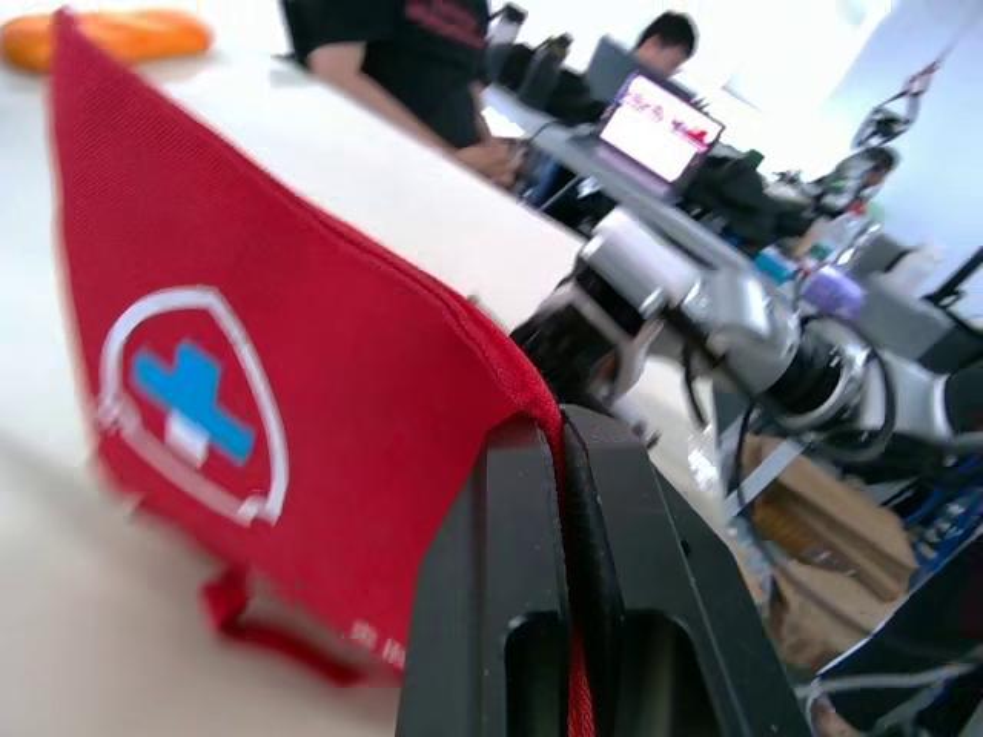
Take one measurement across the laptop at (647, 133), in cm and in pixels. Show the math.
Real size ≈ 27.8 cm
Edge pixels: (609, 107), (698, 167)
Size in the image = √((698 − 609)² + (167 − 107)²) = 107 px
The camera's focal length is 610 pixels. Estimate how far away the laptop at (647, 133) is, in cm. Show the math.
Depth = focal length × real size / size in the image = 610 × 27.8 / 107 = 158.5 cm
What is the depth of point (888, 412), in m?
0.370
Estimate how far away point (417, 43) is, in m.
1.021
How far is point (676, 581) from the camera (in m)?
0.061
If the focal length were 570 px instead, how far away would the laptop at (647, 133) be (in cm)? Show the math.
Depth = focal length × real size / size in the image = 570 × 27.8 / 107 = 148.1 cm
